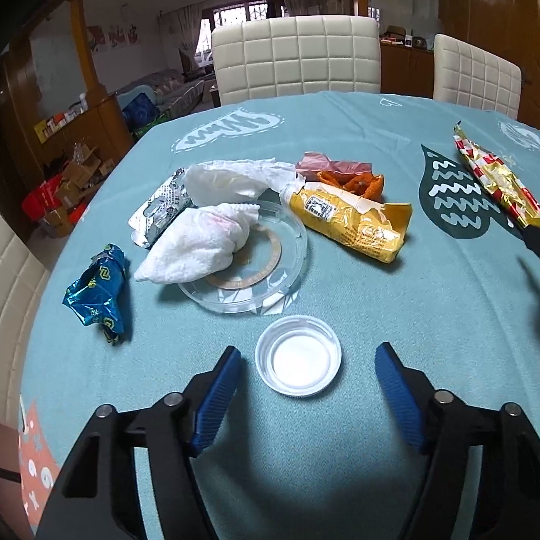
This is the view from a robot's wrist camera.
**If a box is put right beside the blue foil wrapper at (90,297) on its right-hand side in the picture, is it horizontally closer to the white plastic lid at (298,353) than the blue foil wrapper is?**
Yes.

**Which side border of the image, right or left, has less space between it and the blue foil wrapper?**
Left.

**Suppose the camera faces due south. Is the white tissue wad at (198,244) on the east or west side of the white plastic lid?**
East.

